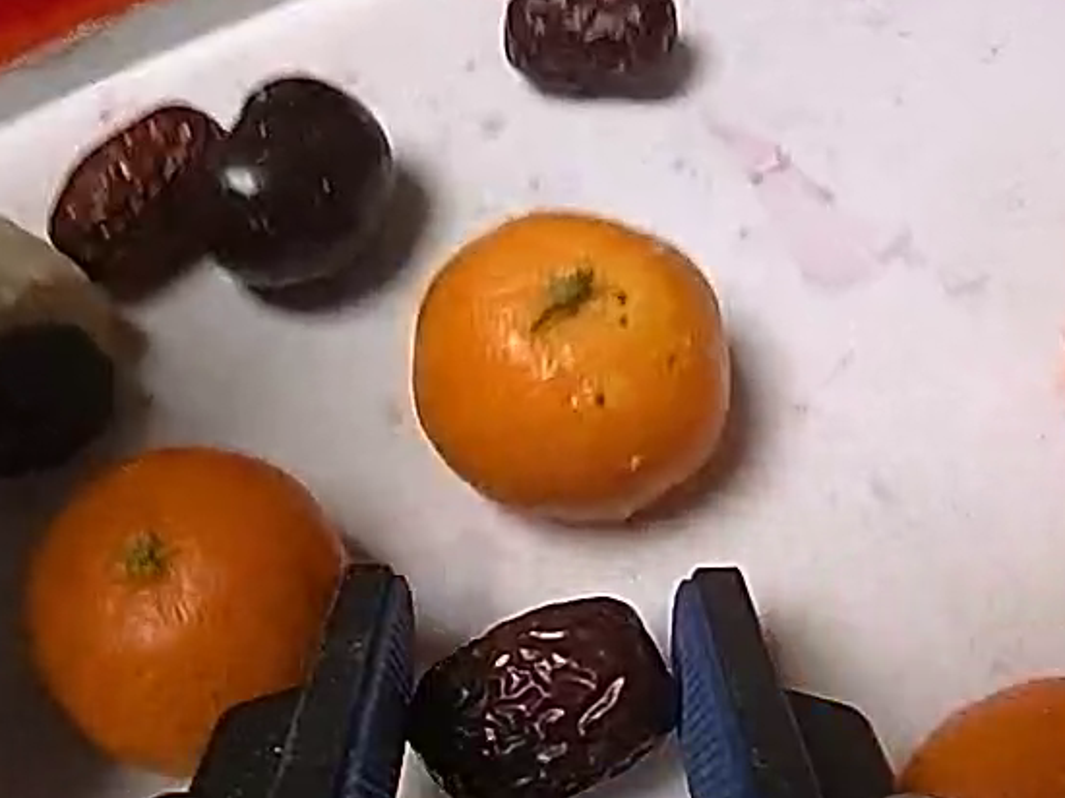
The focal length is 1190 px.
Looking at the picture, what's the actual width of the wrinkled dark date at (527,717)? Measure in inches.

1.0 in

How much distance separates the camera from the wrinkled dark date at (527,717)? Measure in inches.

4.5 in

